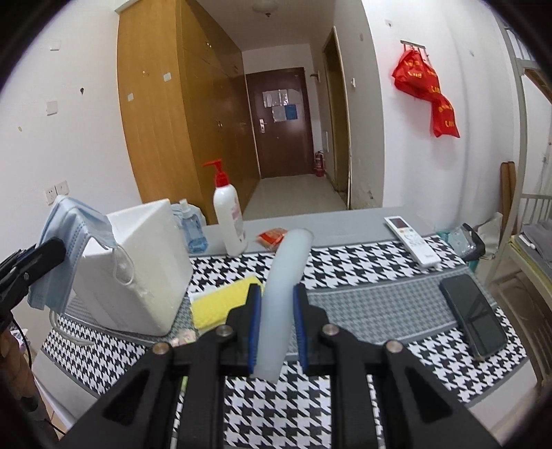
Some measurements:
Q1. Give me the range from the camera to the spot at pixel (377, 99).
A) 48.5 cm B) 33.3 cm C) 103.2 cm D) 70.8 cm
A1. C) 103.2 cm

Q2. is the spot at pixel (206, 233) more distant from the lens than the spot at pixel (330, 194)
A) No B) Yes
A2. A) No

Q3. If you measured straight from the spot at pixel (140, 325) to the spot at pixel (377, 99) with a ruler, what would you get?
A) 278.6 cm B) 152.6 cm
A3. B) 152.6 cm

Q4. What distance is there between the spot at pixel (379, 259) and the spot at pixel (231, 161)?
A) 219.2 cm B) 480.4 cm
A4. A) 219.2 cm

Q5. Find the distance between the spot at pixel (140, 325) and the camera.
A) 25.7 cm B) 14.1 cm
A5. A) 25.7 cm

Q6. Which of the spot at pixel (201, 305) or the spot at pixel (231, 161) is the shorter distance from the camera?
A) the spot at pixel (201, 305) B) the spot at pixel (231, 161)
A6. A) the spot at pixel (201, 305)

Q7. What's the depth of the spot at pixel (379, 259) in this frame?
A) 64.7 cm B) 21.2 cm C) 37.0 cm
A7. C) 37.0 cm

